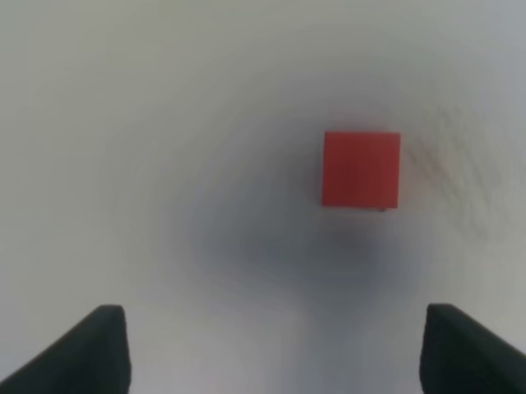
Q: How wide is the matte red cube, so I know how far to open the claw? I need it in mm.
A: About 40 millimetres
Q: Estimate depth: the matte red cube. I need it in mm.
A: About 270 millimetres
